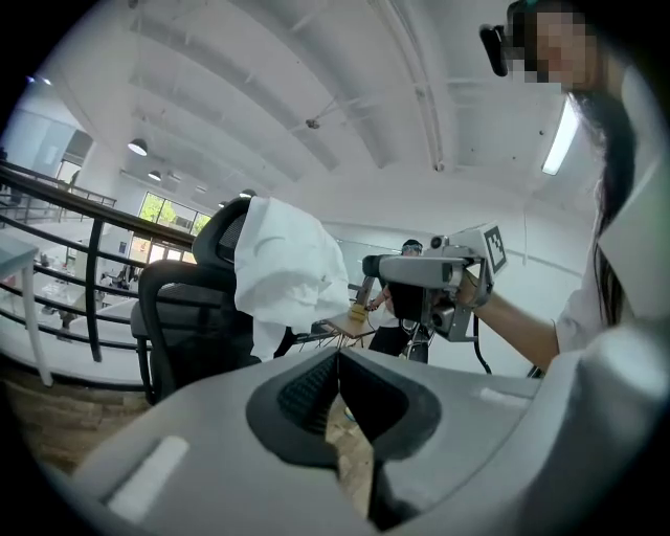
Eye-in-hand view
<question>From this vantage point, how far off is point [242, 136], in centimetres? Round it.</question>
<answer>Somewhere near 262 centimetres.</answer>
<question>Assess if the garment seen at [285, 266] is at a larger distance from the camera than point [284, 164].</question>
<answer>No.</answer>
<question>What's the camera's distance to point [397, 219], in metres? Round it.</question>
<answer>Somewhere near 2.48 metres.</answer>
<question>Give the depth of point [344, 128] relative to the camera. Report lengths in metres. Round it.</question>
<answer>It's about 2.18 metres away.</answer>
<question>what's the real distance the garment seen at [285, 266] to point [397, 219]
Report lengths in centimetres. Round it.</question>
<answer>About 264 centimetres.</answer>
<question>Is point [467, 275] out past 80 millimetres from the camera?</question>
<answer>Yes.</answer>
